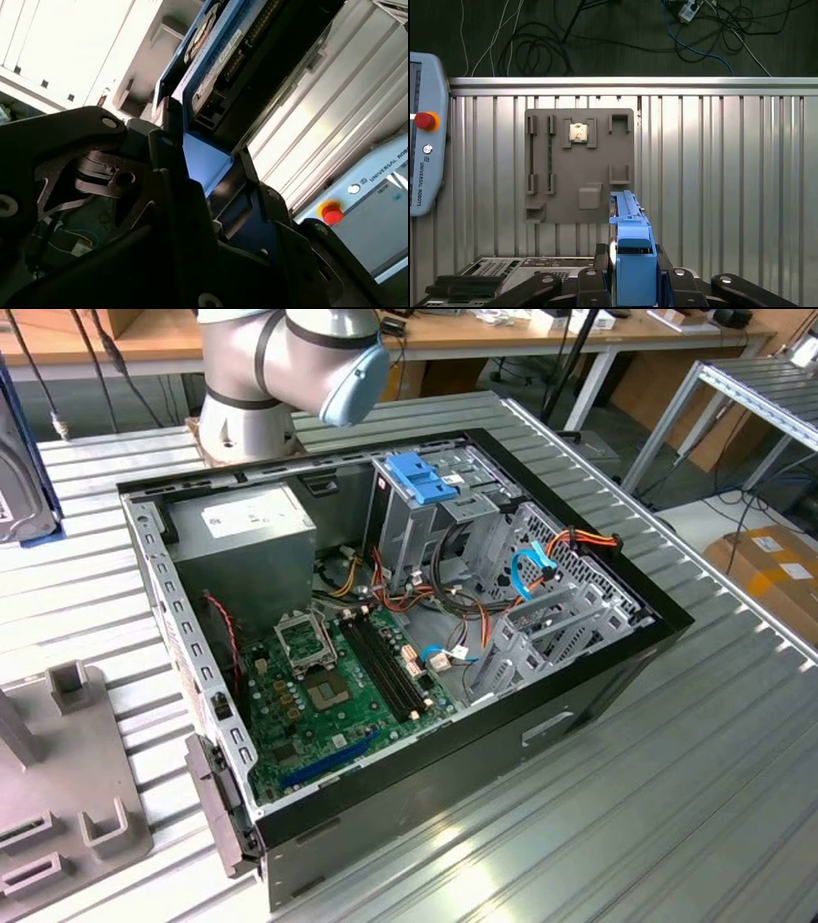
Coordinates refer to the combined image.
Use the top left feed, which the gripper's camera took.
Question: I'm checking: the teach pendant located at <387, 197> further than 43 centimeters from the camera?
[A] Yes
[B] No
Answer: A

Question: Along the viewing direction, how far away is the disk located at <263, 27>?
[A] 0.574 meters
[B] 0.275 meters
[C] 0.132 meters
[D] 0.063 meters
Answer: C

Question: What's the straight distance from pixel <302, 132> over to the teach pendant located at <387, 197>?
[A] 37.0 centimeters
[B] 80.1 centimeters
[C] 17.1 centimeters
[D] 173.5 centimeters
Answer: C

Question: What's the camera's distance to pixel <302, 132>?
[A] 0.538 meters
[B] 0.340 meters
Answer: A

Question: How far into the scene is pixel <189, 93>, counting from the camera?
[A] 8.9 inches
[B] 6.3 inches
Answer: B

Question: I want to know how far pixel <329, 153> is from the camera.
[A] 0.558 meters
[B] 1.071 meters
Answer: A

